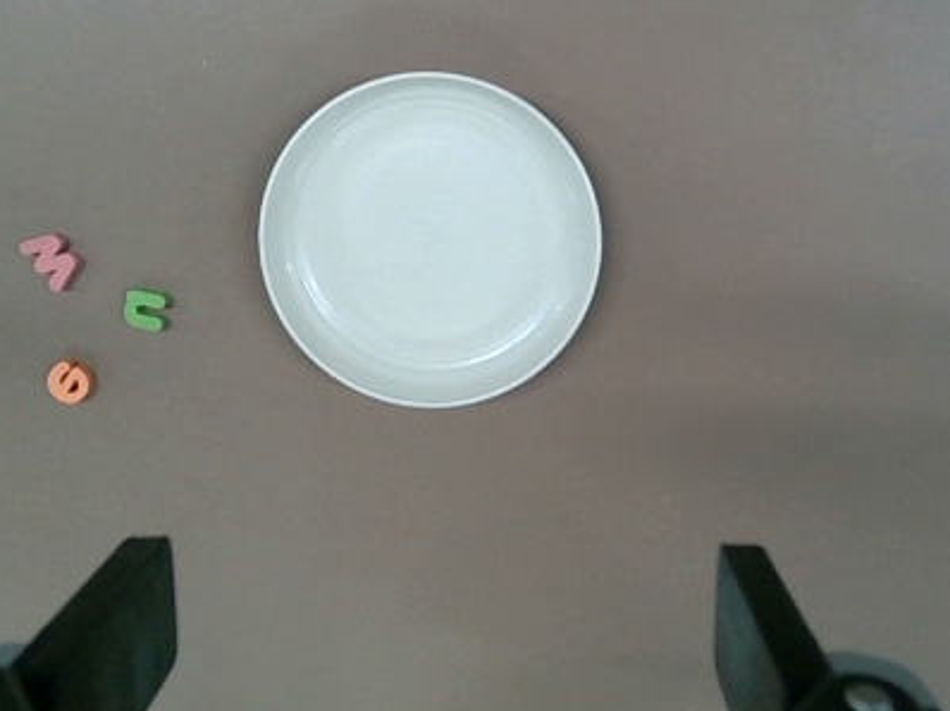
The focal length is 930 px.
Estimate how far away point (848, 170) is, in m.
0.553
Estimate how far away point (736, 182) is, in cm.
55.4
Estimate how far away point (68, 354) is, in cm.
57.6
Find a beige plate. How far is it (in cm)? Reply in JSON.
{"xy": [430, 242], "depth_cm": 55.7}
